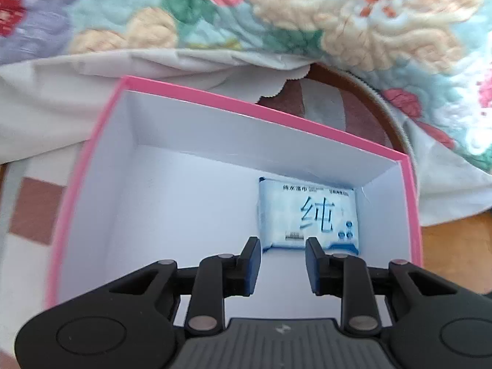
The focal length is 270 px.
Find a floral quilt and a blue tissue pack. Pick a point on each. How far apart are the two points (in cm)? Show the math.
Floral quilt: at (465, 40), depth ≈ 14.3 cm
Blue tissue pack: at (296, 210), depth ≈ 29.3 cm
Difference across the image ≈ 17.6 cm
Depth difference = 29.3 - 14.3 = 15.0 cm
Total distance = sqrt(difference across the image^2 + depth difference^2) = sqrt(17.6^2 + 15.0^2) = 23.1 cm
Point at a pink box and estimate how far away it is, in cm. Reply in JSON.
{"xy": [169, 168], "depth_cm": 28.1}
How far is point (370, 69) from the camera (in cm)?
21.7
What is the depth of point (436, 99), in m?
0.203
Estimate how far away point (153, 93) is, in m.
0.200
